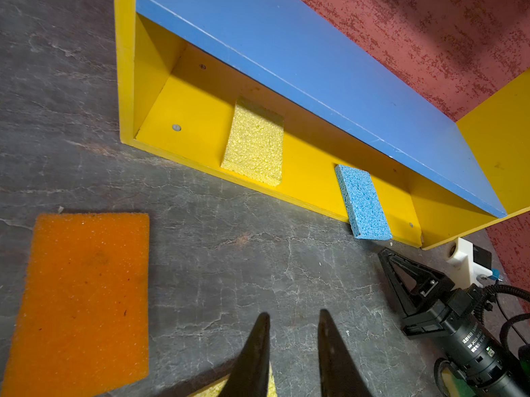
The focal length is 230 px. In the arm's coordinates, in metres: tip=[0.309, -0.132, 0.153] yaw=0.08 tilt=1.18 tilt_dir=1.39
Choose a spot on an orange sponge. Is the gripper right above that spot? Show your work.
Orange sponge: pixel (78, 349)
Where the gripper would land: (204, 347)
Gap right in the image ≈ -0.082 m
Gap up in the image ≈ -0.005 m
Image right, in the arm's axes = (cos(yaw), sin(yaw)) = (cos(0.08), sin(0.08)) = (0.997, 0.080)
Image up, in the arm's axes = (-sin(yaw), cos(yaw)) = (-0.080, 0.997)
Move = gap right * image right + gap up * image up = -0.082 * (0.997, 0.080) + (-0.005) * (-0.080, 0.997) = (-0.081, -0.012) m
Goal = tip + move = (0.309, -0.132) + (-0.081, -0.012) = (0.228, -0.144) m
Distance to move = sqrt((-0.081)^2 + (-0.012)^2) = 0.082 m
Lined up (within 0.02 m)? 0.082 >= 0.02, so no
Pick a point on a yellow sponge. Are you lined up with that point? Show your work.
Yellow sponge: pixel (254, 145)
Where the gripper would land: (204, 347)
Gap right in the image ≈ 0.010 m
Gap up in the image ≈ 0.208 m
Image right, in the arm's axes = (cos(yaw), sin(yaw)) = (cos(0.08), sin(0.08)) = (0.997, 0.080)
Image up, in the arm's axes = (-sin(yaw), cos(yaw)) = (-0.080, 0.997)
Move = gap right * image right + gap up * image up = 0.010 * (0.997, 0.080) + 0.208 * (-0.080, 0.997) = (-0.007, 0.208) m
Goal = tip + move = (0.309, -0.132) + (-0.007, 0.208) = (0.302, 0.076) m
Distance to move = sqrt((-0.007)^2 + 0.208^2) = 0.208 m
Lined up (within 0.02 m)? 0.208 >= 0.02, so no
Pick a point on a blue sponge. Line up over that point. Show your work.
Blue sponge: pixel (367, 218)
Where the gripper would land: (204, 347)
Gap right in the image ≈ 0.205 m
Gap up in the image ≈ 0.164 m
Image right, in the arm's axes = (cos(yaw), sin(yaw)) = (cos(0.08), sin(0.08)) = (0.997, 0.080)
Image up, in the arm's axes = (-sin(yaw), cos(yaw)) = (-0.080, 0.997)
Move = gap right * image right + gap up * image up = 0.205 * (0.997, 0.080) + 0.164 * (-0.080, 0.997) = (0.191, 0.180) m
Goal = tip + move = (0.309, -0.132) + (0.191, 0.180) = (0.500, 0.048) m
Distance to move = sqrt(0.191^2 + 0.180^2) = 0.262 m
Lined up already (within 0.02 m)? 0.262 >= 0.02, so no
